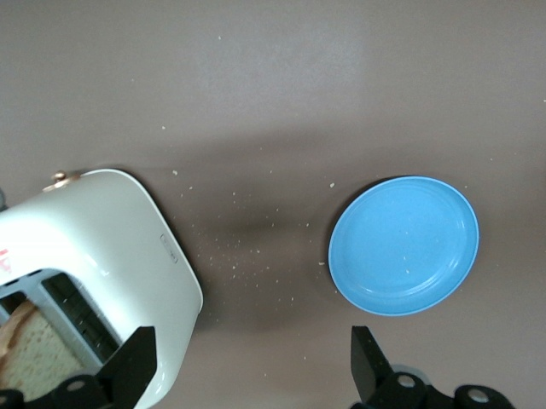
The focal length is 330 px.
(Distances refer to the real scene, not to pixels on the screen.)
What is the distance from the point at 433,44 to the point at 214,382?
554mm

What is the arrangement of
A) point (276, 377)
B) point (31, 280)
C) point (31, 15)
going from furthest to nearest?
point (276, 377), point (31, 15), point (31, 280)

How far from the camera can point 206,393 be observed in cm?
52.0

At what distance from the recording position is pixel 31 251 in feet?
0.841

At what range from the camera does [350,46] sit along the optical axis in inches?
14.69

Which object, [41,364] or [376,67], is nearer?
[41,364]

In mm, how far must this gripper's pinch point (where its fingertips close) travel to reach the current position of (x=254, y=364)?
385

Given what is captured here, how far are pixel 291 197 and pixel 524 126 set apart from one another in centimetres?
30.4

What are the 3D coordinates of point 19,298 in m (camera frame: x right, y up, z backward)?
(-0.221, -0.078, -0.282)

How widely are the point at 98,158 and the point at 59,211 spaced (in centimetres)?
14.6

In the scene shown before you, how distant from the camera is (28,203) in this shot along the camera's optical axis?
0.270 m

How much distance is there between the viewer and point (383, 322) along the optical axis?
0.491 m

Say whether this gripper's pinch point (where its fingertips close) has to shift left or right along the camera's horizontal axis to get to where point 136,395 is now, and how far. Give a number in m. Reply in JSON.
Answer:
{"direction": "left", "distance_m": 0.045}

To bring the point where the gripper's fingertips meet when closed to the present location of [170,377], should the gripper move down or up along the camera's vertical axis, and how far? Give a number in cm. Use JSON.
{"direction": "down", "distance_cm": 10.0}

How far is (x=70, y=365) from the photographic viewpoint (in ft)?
0.985

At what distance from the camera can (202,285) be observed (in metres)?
0.461

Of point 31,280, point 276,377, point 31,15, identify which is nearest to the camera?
point 31,280

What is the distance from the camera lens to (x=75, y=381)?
105 mm

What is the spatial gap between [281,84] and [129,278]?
0.264 metres

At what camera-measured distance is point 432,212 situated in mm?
432

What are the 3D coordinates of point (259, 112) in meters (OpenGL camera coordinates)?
(-0.019, 0.114, -0.391)

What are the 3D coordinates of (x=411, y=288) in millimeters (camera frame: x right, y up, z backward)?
(192, -114, -466)

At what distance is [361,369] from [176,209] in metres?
0.342

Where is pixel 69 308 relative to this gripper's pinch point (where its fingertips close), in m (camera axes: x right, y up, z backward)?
(-0.172, -0.027, -0.126)

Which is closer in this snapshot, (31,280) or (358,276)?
(31,280)

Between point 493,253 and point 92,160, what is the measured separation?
1.801 ft

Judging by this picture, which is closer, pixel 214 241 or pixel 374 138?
pixel 374 138
